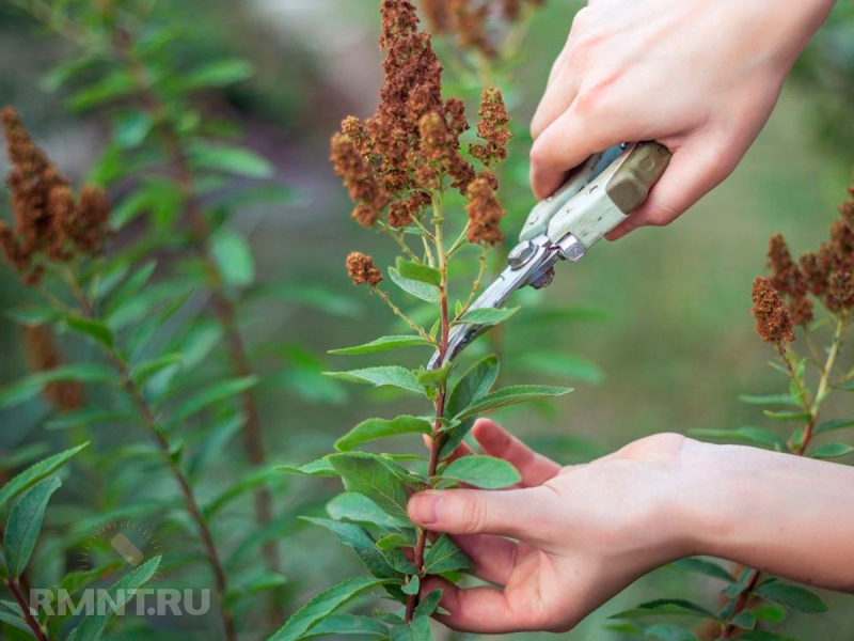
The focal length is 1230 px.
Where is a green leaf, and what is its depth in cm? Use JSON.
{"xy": [511, 397], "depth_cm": 55.0}
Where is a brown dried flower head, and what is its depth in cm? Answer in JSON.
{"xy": [492, 128], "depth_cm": 55.5}
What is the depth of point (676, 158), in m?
0.599
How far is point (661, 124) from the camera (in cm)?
58.4
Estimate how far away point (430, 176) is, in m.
0.542
